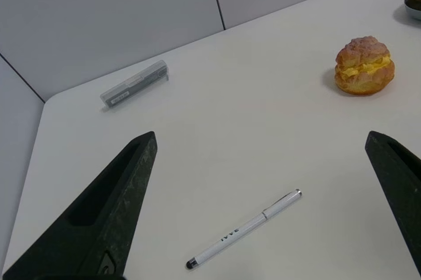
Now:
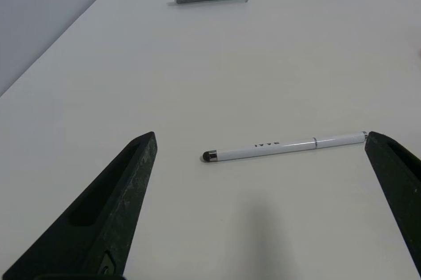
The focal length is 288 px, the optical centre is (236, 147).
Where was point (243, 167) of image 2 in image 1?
[219, 262]
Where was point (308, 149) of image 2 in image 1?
[262, 222]
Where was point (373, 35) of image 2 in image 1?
[281, 76]
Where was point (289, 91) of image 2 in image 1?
[231, 169]
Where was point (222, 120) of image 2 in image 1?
[188, 222]
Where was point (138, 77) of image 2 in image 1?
hidden
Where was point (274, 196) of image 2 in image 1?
[249, 278]
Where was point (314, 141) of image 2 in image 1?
[263, 216]
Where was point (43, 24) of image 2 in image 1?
[5, 189]
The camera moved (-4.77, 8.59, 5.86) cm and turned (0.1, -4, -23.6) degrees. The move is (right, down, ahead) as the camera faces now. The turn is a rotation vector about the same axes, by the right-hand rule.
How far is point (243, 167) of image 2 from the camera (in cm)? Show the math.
In image 1: (219, 262)
Lens distortion: small
Without the rotation = (219, 262) rotated by (-0.1, 4, 23.6) degrees = (194, 249)
Disparity in y = 249 - 167 = 82 px
Pixels from centre = 249 - 147 = 102 px
Depth = (focal length * move down - pixels from centre * move ahead) / disparity = (288 * 8.59 - 102 * 5.86) / 82 = (2473.92 - 597.72) / 82 = 1876.2 / 82 = 22.9 cm
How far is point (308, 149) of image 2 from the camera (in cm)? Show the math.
In image 1: (262, 222)
Lens distortion: small
Without the rotation = (262, 222) rotated by (-0.1, 4, 23.6) degrees = (249, 231)
Disparity in y = 231 - 149 = 82 px
Pixels from centre = 231 - 147 = 84 px
Depth = (focal length * move down - pixels from centre * move ahead) / disparity = (288 * 8.59 - 84 * 5.86) / 82 = (2473.92 - 492.24) / 82 = 1981.68 / 82 = 24.2 cm
